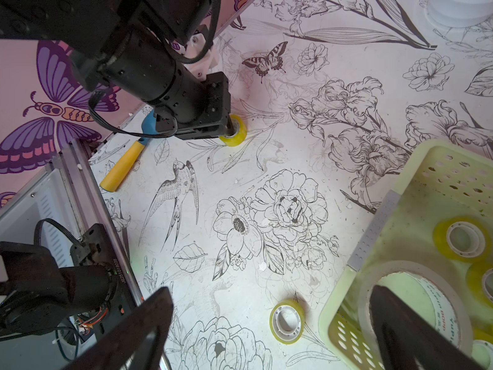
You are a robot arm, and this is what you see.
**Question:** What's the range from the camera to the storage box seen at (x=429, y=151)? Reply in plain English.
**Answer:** The distance between the lens and the storage box seen at (x=429, y=151) is 8.2 inches.

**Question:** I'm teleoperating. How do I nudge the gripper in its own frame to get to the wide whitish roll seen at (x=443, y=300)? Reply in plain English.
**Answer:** The TCP reaches the wide whitish roll seen at (x=443, y=300) after a tool-frame translation of 6.8 inches to the right, 4.2 inches down and 3.0 inches forward.

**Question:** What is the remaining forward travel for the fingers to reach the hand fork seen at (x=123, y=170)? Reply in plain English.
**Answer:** For the fingertips to be even with the hand fork seen at (x=123, y=170), the arm must advance 11.5 inches.

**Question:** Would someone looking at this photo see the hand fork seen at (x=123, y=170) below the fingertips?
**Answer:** No.

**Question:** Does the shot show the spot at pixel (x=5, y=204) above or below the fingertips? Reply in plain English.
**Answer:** In the shot, the spot at pixel (x=5, y=204) is above the fingertips.

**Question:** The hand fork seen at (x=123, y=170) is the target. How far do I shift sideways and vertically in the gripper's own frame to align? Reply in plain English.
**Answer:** To line the gripper up with the hand fork seen at (x=123, y=170) in its own frame, it should move 11.1 inches to the left and 2.7 inches down.

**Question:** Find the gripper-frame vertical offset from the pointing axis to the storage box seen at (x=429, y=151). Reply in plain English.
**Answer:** The up/down move of the end effector in its own frame that lines it up with the storage box seen at (x=429, y=151) is 0.8 inches up.

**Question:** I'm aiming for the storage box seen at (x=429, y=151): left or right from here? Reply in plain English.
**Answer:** From the hand's current position, the storage box seen at (x=429, y=151) is to the right.

